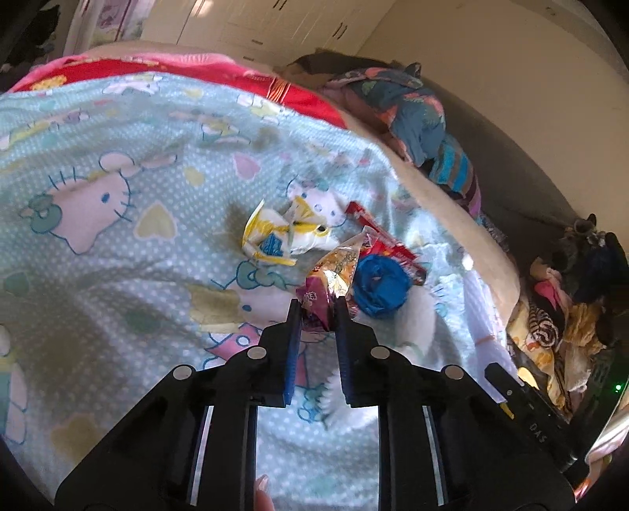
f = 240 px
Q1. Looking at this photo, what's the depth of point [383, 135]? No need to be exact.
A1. Its depth is about 42 in.

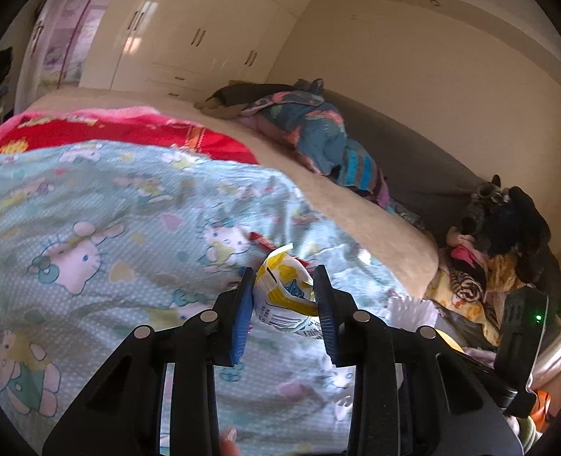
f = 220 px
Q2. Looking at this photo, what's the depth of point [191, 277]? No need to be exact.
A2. Its depth is about 10 in.

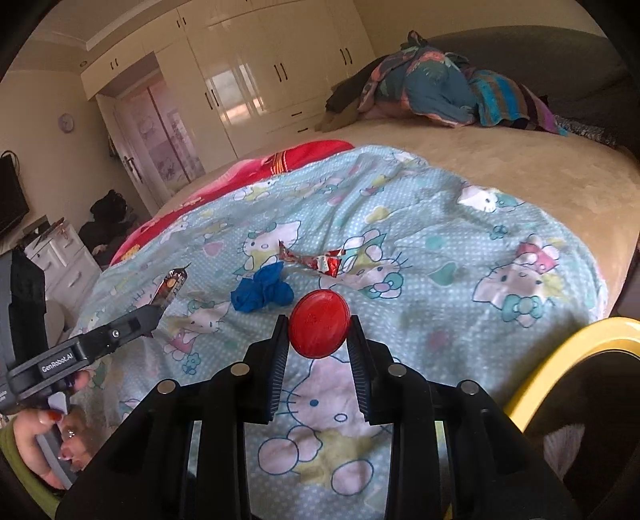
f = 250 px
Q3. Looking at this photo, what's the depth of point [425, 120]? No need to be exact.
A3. Its depth is about 38 in.

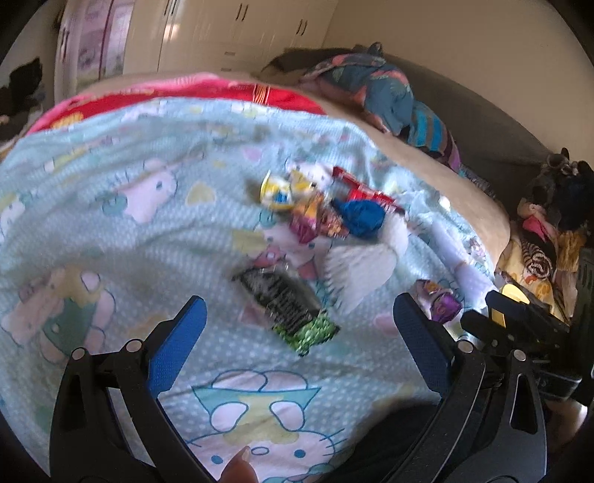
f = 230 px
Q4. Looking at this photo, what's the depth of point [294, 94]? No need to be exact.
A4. Its depth is about 25 in.

